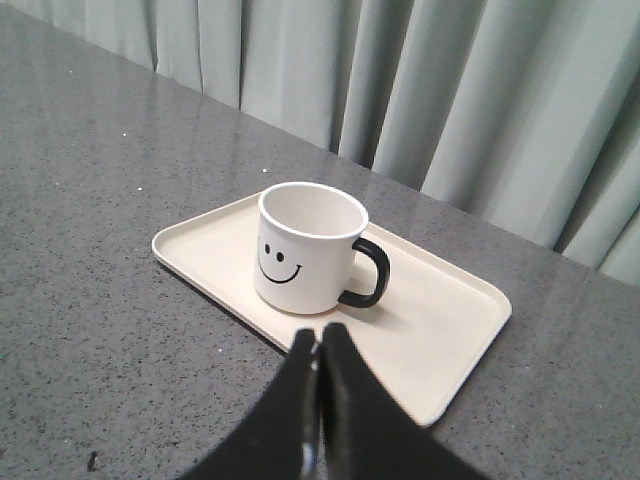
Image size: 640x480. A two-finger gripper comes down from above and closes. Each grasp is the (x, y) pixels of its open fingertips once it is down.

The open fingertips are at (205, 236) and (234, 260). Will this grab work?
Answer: No

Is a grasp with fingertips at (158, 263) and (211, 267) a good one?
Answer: No

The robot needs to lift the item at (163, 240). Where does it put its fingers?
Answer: [[139, 256], [172, 258]]

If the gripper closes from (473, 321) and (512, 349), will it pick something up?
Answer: Yes

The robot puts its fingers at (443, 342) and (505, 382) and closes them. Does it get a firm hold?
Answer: No

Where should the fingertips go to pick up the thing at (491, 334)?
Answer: [[472, 322], [511, 349]]

